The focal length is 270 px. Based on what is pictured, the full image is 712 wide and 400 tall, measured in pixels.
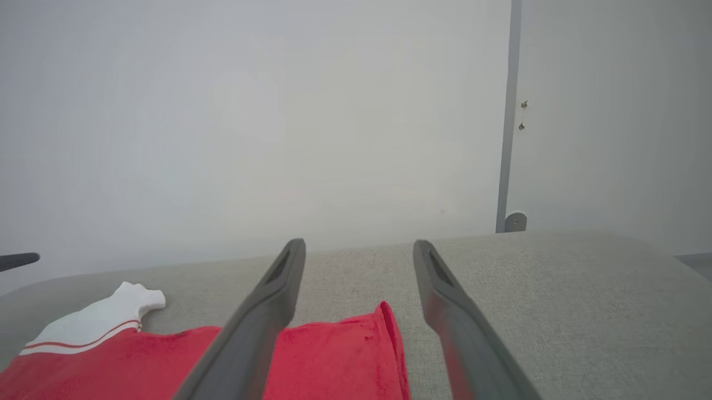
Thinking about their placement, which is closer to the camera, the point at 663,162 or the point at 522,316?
the point at 522,316

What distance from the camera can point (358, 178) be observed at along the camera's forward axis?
0.512 m

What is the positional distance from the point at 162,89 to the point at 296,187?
275 mm

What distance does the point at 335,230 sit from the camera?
1.864 feet

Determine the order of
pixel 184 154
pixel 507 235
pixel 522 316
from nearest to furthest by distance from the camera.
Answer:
pixel 522 316
pixel 507 235
pixel 184 154

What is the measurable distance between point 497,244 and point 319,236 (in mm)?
343

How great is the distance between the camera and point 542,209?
0.528 m

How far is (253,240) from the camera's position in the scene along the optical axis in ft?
1.930

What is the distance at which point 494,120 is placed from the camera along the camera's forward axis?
1.465 feet

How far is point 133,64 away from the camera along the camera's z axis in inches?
16.89

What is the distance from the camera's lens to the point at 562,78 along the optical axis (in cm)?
41.7

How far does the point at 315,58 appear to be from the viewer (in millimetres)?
418

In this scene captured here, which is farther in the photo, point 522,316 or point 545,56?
point 545,56

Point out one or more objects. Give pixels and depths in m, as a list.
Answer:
- pale wall [250,111]: 0.463 m
- vertical grey strip [509,111]: 0.440 m

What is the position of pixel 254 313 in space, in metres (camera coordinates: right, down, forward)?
(-0.026, 0.030, 0.072)

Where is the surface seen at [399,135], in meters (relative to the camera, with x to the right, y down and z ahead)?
(0.076, -0.111, 0.470)

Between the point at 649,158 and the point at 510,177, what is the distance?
246mm

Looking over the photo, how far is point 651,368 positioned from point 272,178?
52.8cm
